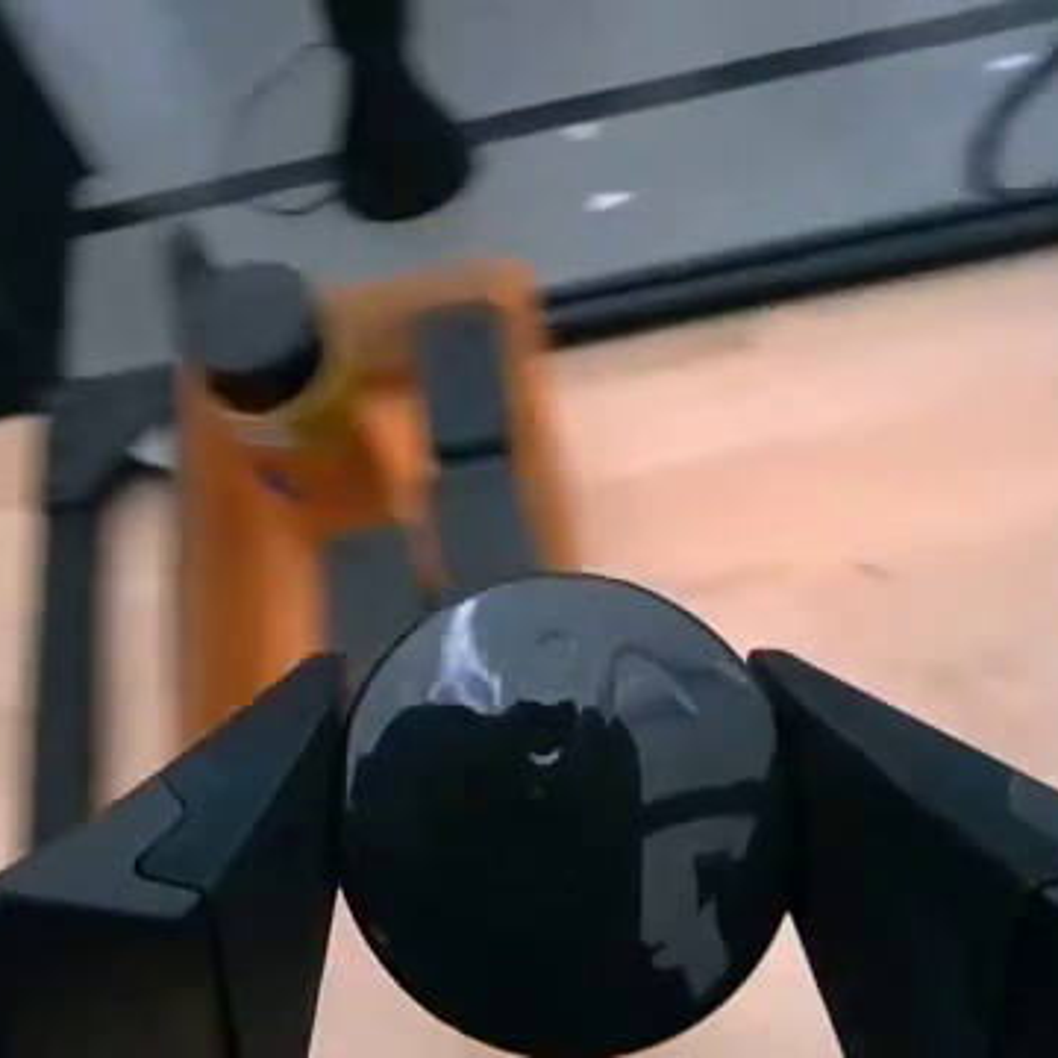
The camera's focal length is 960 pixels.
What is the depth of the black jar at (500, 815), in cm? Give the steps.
Actual size ≈ 4.1 cm
Endpoints: (342, 815), (786, 815)
Apparent size = 786 − 342 = 444 px
Depth = focal length × actual size / apparent size = 960 × 4.1 / 444 = 8.9 cm
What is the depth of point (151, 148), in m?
1.760
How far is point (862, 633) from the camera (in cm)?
33.1
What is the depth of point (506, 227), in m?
1.552
